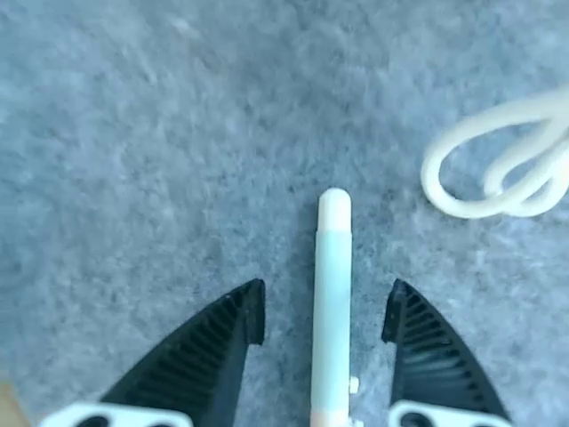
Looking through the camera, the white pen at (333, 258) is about 130 mm away.
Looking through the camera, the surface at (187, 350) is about 94 mm away.
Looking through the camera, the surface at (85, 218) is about 142 mm away.
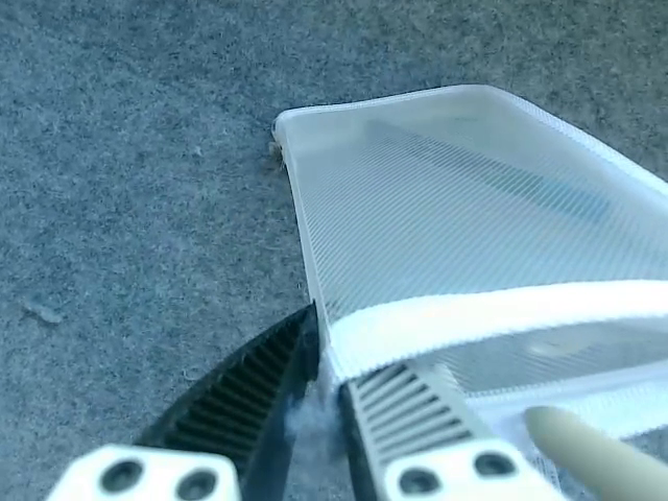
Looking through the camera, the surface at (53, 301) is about 279 mm away.
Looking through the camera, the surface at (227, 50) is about 281 mm away.
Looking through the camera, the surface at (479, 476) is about 73 mm away.
